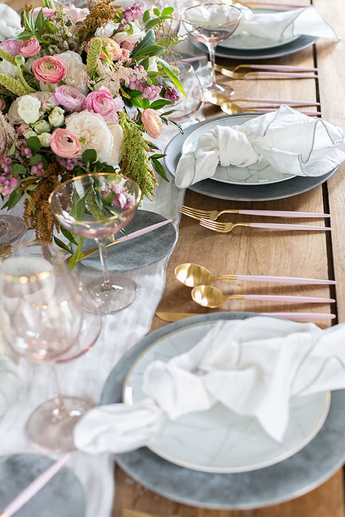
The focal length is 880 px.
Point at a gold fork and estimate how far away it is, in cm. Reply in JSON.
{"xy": [245, 212], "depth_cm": 128.5}
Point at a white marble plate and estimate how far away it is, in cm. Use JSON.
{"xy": [219, 423], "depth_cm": 98.2}
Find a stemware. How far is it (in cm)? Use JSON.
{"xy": [99, 223], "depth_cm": 107.3}
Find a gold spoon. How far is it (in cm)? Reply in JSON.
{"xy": [207, 278], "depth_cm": 117.9}
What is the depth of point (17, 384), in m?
1.060
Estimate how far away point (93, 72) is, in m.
1.222
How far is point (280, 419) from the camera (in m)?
0.952
